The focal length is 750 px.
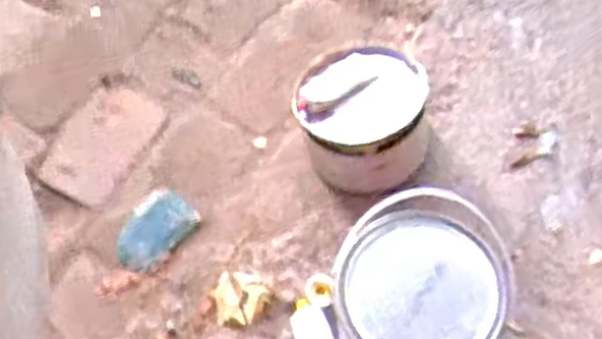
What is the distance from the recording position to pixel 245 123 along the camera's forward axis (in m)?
0.984

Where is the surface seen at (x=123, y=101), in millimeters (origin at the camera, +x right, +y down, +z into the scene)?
(-237, -91, 992)

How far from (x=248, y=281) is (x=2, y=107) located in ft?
1.367

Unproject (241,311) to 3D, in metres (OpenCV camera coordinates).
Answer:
(-0.068, 0.162, 0.851)

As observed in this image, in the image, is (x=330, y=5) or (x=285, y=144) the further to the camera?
(x=330, y=5)

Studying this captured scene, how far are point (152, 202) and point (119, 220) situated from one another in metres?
0.046

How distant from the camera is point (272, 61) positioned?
1022 mm

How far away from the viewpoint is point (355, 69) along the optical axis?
882mm

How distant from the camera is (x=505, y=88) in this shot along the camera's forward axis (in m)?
0.973

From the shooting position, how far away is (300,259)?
2.868 ft

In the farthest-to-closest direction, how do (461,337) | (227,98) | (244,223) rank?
1. (227,98)
2. (244,223)
3. (461,337)

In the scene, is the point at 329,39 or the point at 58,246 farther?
the point at 329,39

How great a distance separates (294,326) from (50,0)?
596 mm

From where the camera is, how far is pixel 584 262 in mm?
876

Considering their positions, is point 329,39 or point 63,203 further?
point 329,39

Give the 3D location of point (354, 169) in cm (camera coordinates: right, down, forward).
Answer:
(6.1, 0.0, 85.5)

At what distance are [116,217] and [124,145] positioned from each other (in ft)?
0.333

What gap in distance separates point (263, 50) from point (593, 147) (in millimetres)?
445

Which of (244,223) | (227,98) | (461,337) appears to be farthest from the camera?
(227,98)

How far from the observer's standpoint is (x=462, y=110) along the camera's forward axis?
0.968 metres

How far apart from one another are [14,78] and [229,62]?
0.291m

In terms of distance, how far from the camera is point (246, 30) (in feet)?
3.417

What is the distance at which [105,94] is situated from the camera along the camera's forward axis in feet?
3.277
